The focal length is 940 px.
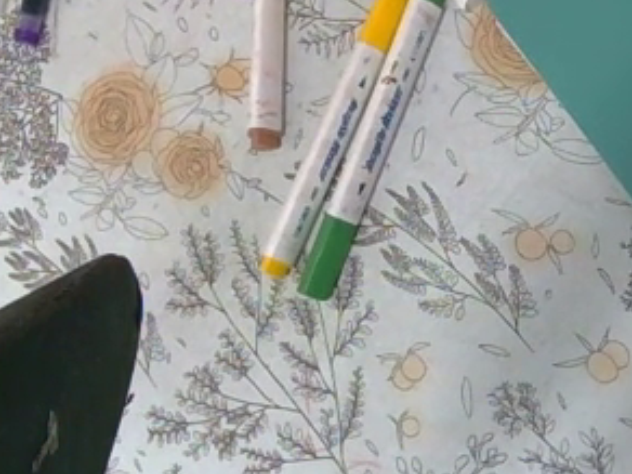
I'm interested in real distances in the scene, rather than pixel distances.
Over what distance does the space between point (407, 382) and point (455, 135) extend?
90mm

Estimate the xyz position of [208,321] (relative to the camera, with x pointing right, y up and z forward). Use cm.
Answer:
(-3.9, -3.1, 36.7)

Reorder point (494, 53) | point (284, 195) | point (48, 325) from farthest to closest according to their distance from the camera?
point (284, 195) > point (494, 53) > point (48, 325)

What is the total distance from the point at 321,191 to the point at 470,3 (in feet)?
0.291

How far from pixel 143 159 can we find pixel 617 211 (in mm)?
188

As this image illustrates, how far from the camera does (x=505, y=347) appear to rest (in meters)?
0.322

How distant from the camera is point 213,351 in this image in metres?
0.364

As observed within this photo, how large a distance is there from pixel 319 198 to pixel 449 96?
61mm

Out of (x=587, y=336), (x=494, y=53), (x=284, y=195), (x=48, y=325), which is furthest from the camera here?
(x=284, y=195)

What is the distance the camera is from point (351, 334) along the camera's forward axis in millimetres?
344

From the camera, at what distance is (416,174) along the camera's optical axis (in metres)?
0.341

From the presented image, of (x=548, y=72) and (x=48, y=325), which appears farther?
(x=548, y=72)

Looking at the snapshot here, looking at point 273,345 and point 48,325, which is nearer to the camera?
point 48,325

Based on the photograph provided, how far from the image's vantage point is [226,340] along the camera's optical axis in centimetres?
36.3

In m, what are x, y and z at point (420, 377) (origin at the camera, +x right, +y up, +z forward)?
(0.038, -0.049, 0.332)

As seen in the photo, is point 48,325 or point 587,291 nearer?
point 48,325

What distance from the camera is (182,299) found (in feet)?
1.219

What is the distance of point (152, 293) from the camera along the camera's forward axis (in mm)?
377

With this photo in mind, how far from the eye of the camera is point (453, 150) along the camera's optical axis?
0.336m

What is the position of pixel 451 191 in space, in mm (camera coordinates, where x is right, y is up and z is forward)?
(49, 17, 335)

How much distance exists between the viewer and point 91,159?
395 mm

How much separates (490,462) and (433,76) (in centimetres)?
13.8

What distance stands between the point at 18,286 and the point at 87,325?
0.286m
